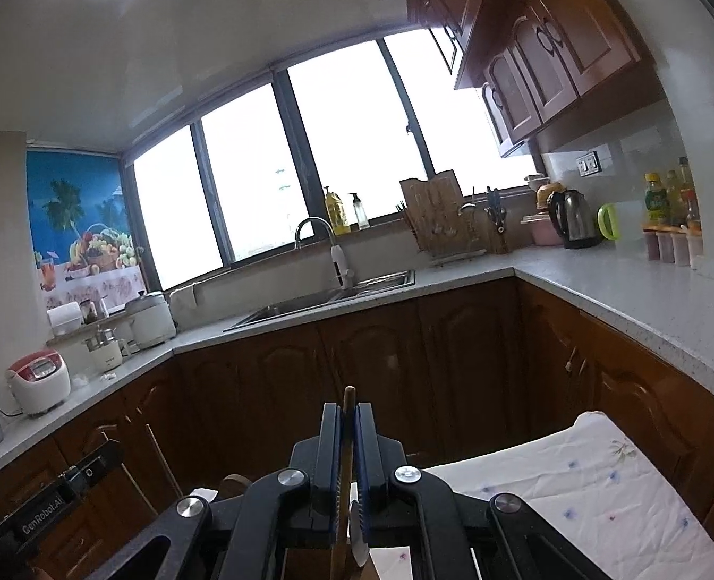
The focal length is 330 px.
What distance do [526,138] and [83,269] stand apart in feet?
7.029

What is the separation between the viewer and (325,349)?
1053 mm

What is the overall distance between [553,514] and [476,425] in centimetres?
88.6

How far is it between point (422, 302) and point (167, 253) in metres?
1.520

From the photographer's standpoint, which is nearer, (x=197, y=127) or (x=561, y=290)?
(x=561, y=290)

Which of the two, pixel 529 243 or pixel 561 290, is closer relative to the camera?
pixel 561 290

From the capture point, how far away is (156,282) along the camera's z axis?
170.5 centimetres

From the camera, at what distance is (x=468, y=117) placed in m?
1.434

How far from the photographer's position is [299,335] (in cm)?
106.1

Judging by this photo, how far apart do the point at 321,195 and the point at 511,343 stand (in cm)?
111.5

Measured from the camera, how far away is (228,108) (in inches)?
62.43

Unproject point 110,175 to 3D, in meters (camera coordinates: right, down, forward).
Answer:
(-1.545, -0.794, 1.561)

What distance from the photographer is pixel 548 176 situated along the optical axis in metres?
1.408

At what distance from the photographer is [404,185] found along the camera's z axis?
131.3 cm

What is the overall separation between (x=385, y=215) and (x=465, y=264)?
508 mm

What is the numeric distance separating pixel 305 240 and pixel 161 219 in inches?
37.14

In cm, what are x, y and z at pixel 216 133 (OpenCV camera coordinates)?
(-78.7, -92.9, 160.9)

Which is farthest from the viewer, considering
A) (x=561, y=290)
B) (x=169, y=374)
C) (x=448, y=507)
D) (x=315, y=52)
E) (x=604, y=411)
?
(x=315, y=52)

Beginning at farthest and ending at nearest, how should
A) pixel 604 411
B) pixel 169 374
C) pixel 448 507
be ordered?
pixel 169 374 → pixel 604 411 → pixel 448 507

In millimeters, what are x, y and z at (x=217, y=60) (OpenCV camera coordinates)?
(-695, -1228, 1279)

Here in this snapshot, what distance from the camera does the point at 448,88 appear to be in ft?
4.673

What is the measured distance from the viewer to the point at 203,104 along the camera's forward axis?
1.576 metres

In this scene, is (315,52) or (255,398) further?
(315,52)
